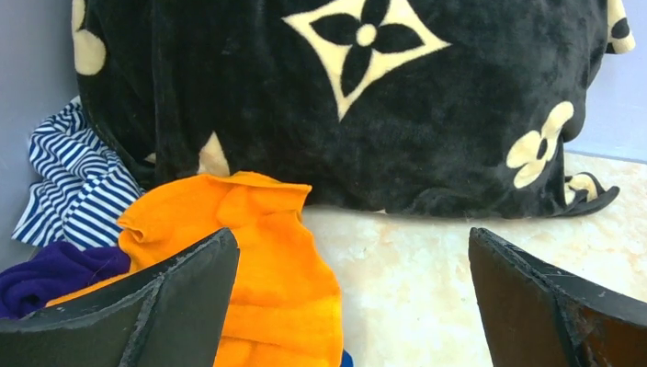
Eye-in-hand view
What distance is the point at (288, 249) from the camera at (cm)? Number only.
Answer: 40.9
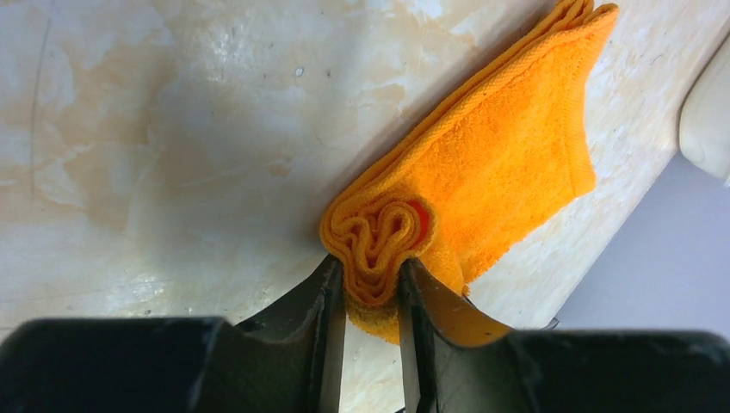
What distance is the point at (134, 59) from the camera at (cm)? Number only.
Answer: 7.4
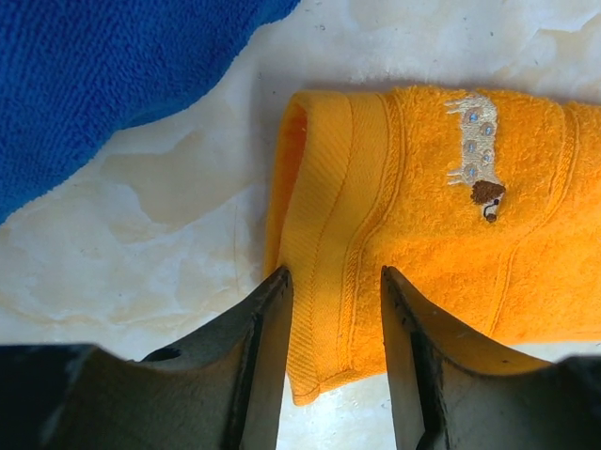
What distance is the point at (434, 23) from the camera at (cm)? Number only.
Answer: 12.7
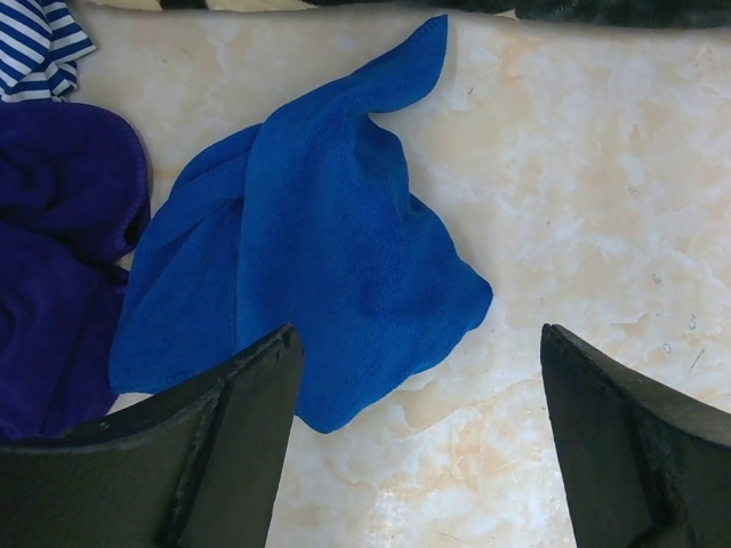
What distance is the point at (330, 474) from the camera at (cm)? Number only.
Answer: 30.7
